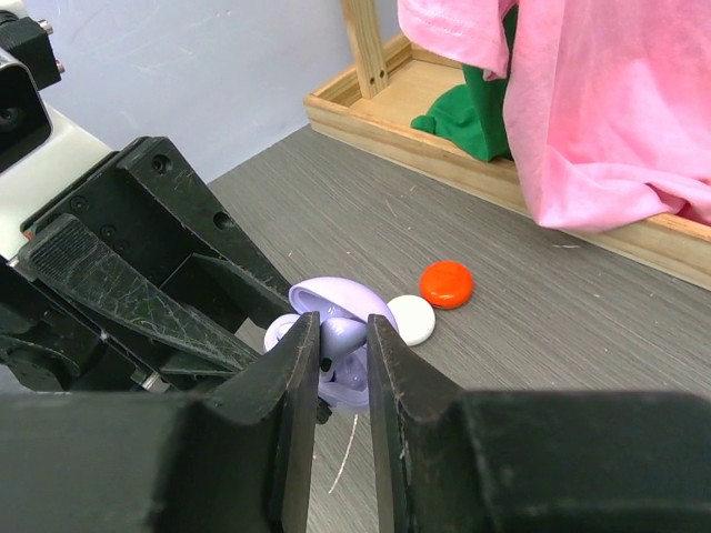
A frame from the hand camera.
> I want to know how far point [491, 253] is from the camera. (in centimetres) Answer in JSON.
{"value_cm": 43.6}
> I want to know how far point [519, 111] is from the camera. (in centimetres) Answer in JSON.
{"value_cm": 30.6}
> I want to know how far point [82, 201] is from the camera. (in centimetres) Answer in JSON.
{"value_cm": 16.2}
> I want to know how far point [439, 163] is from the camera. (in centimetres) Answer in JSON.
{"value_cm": 50.3}
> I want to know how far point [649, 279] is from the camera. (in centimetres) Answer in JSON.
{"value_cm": 37.9}
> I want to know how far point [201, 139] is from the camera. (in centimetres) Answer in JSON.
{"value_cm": 65.6}
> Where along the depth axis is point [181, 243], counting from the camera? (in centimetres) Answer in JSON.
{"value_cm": 19.3}
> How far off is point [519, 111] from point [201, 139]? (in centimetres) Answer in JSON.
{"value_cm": 49.7}
